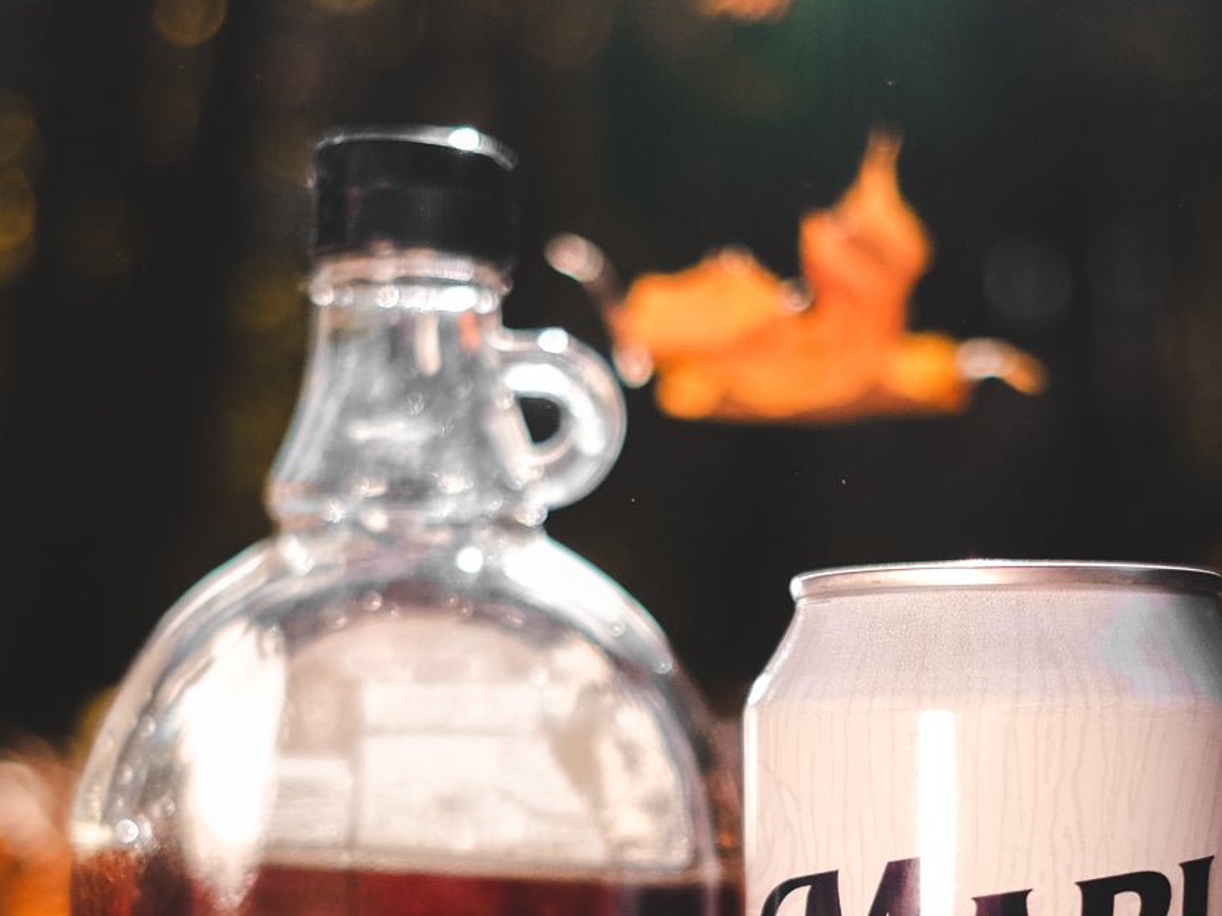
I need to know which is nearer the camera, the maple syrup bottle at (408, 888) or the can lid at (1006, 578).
the can lid

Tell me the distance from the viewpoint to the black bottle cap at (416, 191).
0.451 m

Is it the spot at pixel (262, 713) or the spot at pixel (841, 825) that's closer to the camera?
the spot at pixel (841, 825)

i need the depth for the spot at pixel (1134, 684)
0.379 m

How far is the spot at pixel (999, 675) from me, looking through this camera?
0.378 m

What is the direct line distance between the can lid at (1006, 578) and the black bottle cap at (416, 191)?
0.125 m

